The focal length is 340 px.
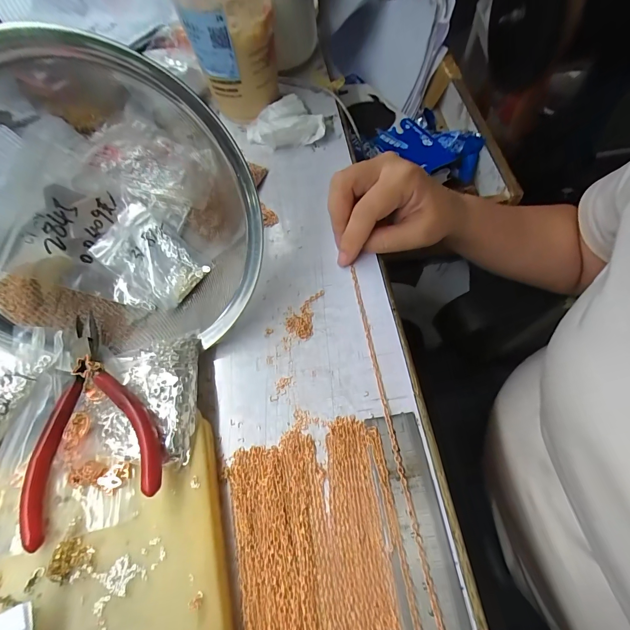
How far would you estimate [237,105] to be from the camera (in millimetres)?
325

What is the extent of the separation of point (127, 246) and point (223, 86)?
0.184 meters

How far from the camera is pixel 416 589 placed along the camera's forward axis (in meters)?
0.159

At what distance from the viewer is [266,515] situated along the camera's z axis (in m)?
0.176

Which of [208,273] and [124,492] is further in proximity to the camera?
[208,273]

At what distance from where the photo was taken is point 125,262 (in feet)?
0.775

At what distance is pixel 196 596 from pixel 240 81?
0.369 meters

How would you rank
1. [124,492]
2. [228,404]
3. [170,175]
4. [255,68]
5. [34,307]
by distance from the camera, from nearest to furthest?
[124,492]
[228,404]
[34,307]
[170,175]
[255,68]

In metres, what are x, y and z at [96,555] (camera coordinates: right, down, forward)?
(-0.106, 0.116, 0.162)

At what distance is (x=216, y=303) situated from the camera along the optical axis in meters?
0.228

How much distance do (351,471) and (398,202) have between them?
16.8 cm

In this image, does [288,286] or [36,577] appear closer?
[36,577]

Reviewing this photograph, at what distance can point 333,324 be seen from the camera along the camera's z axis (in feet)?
0.742

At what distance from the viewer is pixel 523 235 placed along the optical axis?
1.043 feet

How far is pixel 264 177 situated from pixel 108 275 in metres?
0.147

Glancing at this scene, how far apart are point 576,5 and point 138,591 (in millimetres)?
689

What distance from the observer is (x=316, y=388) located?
20.8 centimetres

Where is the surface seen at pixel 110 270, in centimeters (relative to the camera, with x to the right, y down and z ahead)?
(-14.4, -3.1, 23.7)

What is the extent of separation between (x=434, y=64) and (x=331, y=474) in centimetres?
53.3

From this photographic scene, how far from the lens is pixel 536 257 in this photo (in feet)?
1.058

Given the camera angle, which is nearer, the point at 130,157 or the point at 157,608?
the point at 157,608

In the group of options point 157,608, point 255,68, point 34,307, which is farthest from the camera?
point 255,68

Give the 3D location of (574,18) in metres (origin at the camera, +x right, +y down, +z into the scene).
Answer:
(0.322, -0.368, 0.418)
